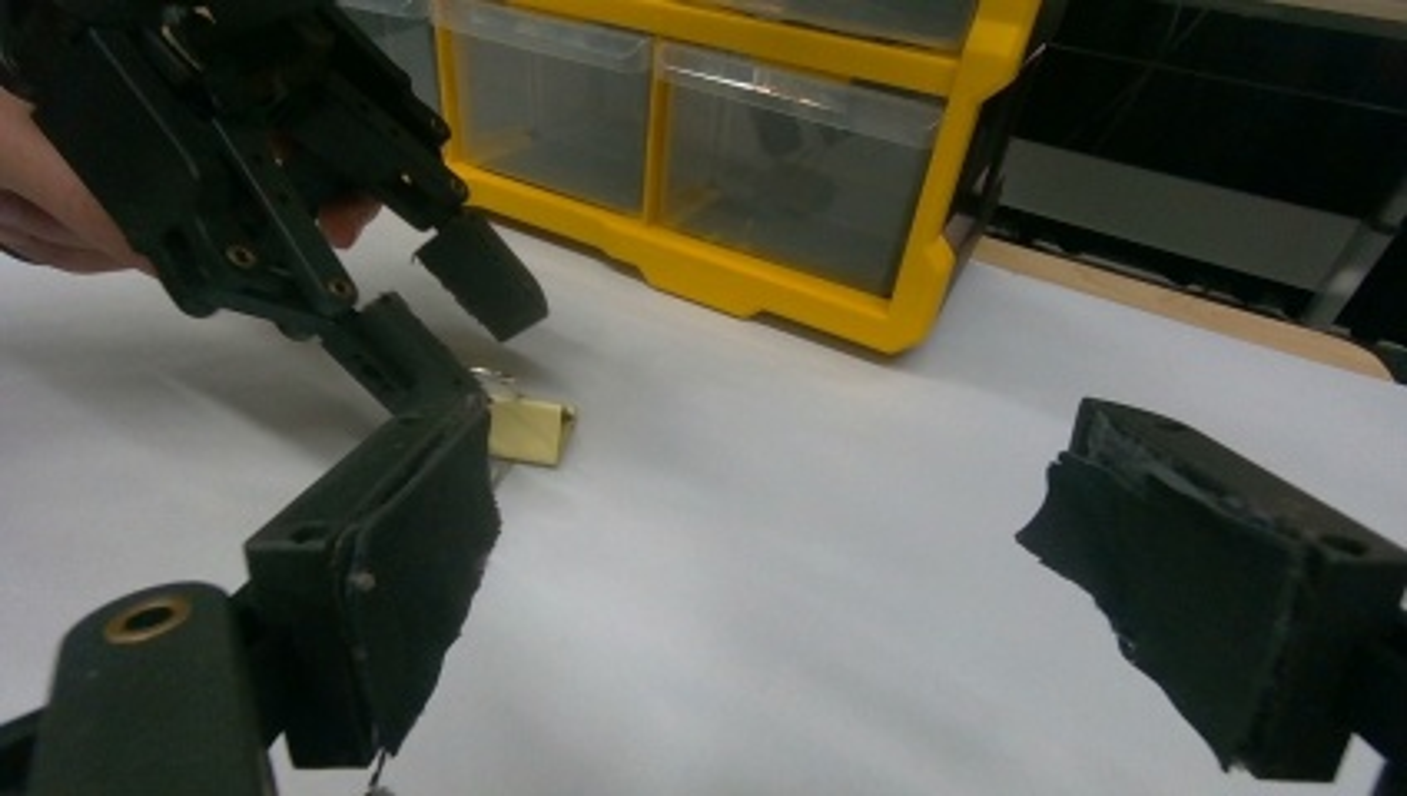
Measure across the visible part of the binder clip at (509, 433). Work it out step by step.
True span: about 2.3 cm
Endpoints: (499, 460), (524, 395)
Span in the image = sqrt((524 - 499)^2 + (460 - 395)^2) = 70 px
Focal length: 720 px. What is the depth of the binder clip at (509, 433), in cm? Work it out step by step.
Distance from the camera = focal length * true span / span in the image = 720 * 2.3 / 70 = 23.7 cm
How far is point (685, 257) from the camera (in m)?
0.32
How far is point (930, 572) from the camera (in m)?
0.22
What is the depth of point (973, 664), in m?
0.19
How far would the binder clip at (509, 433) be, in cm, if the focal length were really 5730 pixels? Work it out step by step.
Distance from the camera = focal length * true span / span in the image = 5730 * 2.3 / 70 = 188.3 cm
